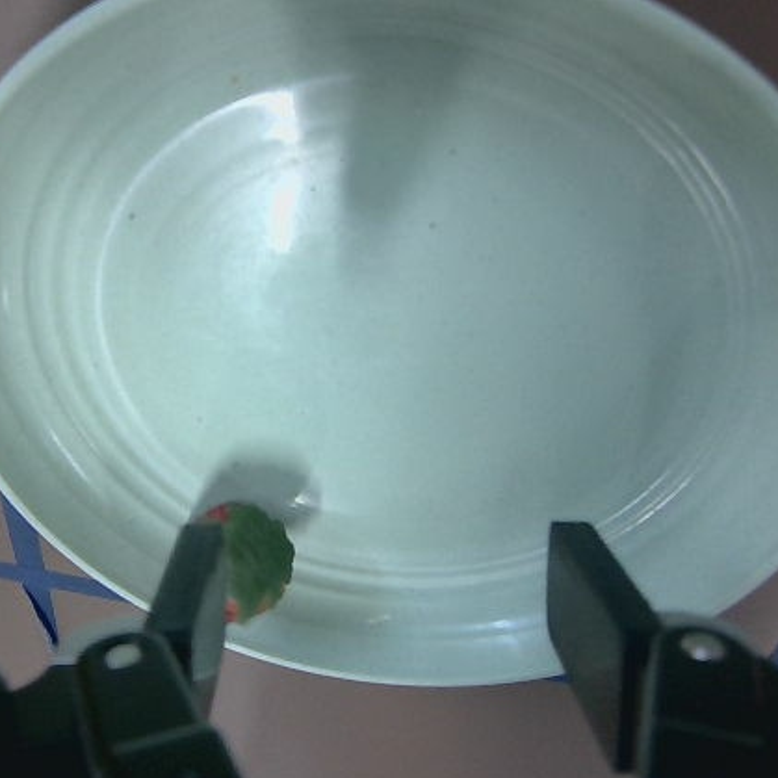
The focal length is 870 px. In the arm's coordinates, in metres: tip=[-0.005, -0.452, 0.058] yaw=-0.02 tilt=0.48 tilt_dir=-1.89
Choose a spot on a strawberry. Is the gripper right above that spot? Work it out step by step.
Strawberry: at (257, 559)
Spot straight below the gripper: (412, 371)
Offset right in the picture: about -0.036 m
Offset up in the picture: about -0.049 m
Picture right, in the arm's axes = (cos(yaw), sin(yaw)) = (cos(-0.02), sin(-0.02)) = (1.000, -0.020)
Picture up, in the arm's axes = (-sin(yaw), cos(yaw)) = (0.020, 1.000)
Move = offset right * picture right + offset up * picture up = -0.036 * (1.000, -0.020) + (-0.049) * (0.020, 1.000) = (-0.037, -0.048) m
New position = tip + move = (-0.005, -0.452) + (-0.037, -0.048) = (-0.042, -0.500) m
Length of the move = sqrt((-0.037)^2 + (-0.048)^2) = 0.061 m
Lined up (within 0.02 m)? 0.061 >= 0.02, so no
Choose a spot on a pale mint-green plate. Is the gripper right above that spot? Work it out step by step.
Pale mint-green plate: at (459, 281)
Spot straight below the gripper: (412, 371)
Offset right in the picture: about 0.008 m
Offset up in the picture: about 0.026 m
Picture right, in the arm's axes = (cos(yaw), sin(yaw)) = (cos(-0.02), sin(-0.02)) = (1.000, -0.020)
Picture up, in the arm's axes = (-sin(yaw), cos(yaw)) = (0.020, 1.000)
Move = offset right * picture right + offset up * picture up = 0.008 * (1.000, -0.020) + 0.026 * (0.020, 1.000) = (0.009, 0.026) m
New position = tip + move = (-0.005, -0.452) + (0.009, 0.026) = (0.004, -0.426) m
Length of the move = sqrt(0.009^2 + 0.026^2) = 0.028 m
Lined up (within 0.02 m)? 0.028 >= 0.02, so no
